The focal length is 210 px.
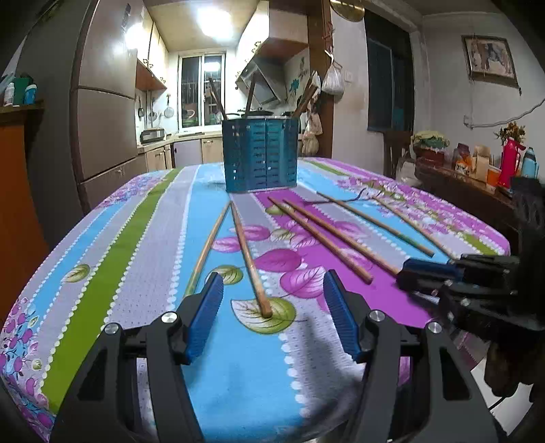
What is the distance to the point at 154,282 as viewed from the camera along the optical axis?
163 mm

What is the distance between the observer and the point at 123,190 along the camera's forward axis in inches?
18.04

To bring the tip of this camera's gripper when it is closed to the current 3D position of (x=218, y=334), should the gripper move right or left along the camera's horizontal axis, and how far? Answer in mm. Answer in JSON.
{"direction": "left", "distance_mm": 36}

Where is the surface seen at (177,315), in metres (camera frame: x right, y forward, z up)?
(-0.039, 0.073, -0.036)

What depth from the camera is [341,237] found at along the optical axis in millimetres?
229

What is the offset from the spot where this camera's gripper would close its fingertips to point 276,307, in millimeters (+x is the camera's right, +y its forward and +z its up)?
(2, 15, -25)

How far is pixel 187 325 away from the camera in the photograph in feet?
0.24

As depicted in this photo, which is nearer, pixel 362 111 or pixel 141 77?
pixel 362 111

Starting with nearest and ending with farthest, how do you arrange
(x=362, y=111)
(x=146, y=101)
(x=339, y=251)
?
(x=339, y=251) → (x=362, y=111) → (x=146, y=101)

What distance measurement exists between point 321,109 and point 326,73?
0.30 meters

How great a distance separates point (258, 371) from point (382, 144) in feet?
6.45

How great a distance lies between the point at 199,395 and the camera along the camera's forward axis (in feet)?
0.26

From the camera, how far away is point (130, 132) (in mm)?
841

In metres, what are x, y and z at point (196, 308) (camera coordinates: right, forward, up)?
(-0.034, 0.084, -0.037)

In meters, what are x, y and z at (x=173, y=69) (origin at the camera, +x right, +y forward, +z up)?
(-1.597, 2.354, 2.496)

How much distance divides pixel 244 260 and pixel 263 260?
0.71 inches

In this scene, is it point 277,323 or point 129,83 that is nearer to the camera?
point 277,323

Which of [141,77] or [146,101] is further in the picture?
[146,101]

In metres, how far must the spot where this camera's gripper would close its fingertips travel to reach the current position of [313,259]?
0.08

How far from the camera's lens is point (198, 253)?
0.682 ft

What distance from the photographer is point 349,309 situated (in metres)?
0.08

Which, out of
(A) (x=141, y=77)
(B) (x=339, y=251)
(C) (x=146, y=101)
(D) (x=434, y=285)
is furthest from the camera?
(C) (x=146, y=101)

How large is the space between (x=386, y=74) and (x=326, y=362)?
87.94 inches

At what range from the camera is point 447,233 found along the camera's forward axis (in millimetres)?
233

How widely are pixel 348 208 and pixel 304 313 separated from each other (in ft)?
0.70

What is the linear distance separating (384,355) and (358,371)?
0.06 meters

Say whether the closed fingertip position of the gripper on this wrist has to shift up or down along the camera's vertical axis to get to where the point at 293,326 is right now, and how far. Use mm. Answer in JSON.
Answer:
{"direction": "down", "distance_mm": 33}
